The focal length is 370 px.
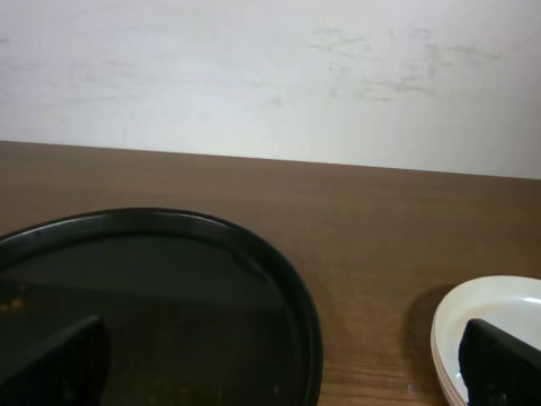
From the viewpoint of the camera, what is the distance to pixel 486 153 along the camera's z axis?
579 mm

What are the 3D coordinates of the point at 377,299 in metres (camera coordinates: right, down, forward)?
(0.102, 0.092, 0.345)

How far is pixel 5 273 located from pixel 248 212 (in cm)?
26.6

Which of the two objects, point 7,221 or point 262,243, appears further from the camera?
point 7,221

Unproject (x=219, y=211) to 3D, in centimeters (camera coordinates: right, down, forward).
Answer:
(-6.6, 1.1, 48.2)

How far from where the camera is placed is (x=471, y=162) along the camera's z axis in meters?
0.589

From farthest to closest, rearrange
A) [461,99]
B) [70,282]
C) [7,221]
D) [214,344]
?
1. [461,99]
2. [7,221]
3. [70,282]
4. [214,344]

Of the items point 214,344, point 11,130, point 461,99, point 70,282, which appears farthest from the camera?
point 11,130

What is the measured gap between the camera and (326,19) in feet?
1.694

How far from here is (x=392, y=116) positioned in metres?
0.570

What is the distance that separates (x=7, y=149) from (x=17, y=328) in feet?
1.576

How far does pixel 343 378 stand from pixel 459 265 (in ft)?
0.658

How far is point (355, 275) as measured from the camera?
374 millimetres

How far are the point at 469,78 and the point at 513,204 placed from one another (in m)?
0.196

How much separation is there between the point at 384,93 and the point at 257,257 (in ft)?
1.126

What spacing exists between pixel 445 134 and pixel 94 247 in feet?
1.724

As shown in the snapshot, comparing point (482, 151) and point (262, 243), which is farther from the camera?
point (482, 151)

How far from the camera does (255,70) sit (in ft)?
1.847

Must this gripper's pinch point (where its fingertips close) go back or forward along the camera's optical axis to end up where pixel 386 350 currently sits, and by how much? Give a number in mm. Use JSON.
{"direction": "forward", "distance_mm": 200}

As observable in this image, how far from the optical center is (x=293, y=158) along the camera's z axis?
0.626 metres

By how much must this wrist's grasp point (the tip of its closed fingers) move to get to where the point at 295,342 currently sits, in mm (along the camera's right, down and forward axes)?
(18, 77, 198)

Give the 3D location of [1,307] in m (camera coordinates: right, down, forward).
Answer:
(-0.237, 0.092, 0.329)

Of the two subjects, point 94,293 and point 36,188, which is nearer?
point 94,293

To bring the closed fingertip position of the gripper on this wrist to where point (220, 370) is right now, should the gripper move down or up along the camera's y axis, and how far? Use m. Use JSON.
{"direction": "down", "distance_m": 0.091}

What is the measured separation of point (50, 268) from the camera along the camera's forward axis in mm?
375

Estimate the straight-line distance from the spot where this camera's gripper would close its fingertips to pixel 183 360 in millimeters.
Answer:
218

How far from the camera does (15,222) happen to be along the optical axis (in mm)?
453
